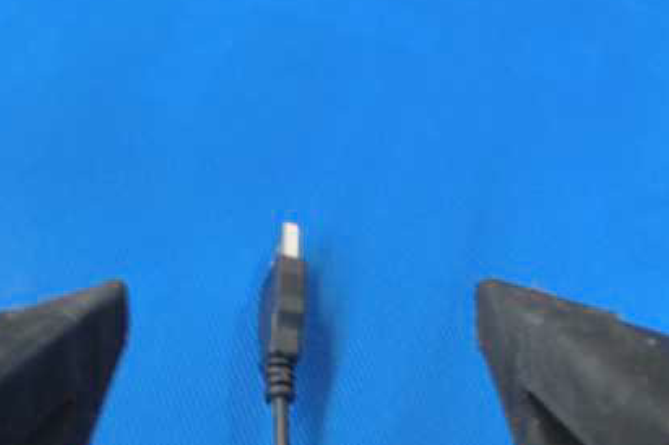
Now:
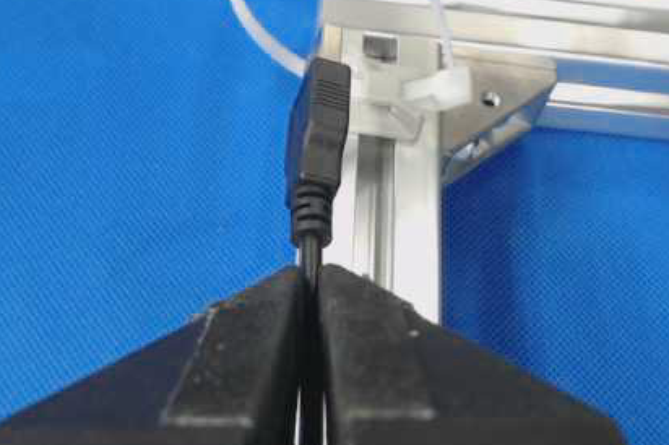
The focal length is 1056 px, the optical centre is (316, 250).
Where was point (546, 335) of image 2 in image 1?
out of view
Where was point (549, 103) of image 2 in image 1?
out of view
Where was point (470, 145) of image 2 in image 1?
out of view
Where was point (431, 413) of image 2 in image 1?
on the gripper
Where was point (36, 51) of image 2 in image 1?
[554, 39]
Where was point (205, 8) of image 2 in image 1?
out of view
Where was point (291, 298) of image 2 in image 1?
on the gripper
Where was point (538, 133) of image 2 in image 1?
out of view
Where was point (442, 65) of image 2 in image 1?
out of view
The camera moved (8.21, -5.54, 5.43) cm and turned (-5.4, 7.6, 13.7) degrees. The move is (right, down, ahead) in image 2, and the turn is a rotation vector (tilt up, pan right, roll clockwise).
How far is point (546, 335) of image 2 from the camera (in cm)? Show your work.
In image 1: out of view, so can't triangulate
Depth ≈ 24.3 cm
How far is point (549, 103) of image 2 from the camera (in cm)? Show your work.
In image 1: out of view, so can't triangulate
Depth ≈ 26.4 cm
